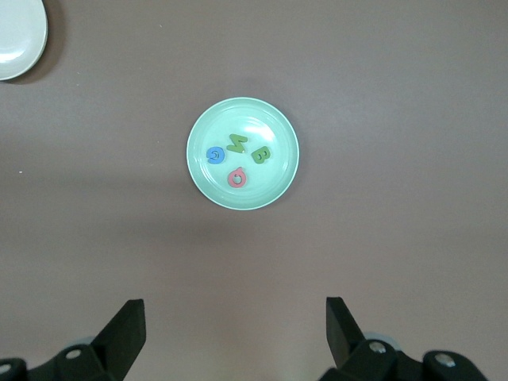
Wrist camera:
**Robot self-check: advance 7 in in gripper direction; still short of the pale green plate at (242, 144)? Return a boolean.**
true

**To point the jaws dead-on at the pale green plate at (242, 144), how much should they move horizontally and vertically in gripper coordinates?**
0.4 in left, then 3.9 in up

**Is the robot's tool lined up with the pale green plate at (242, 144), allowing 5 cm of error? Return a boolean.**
false

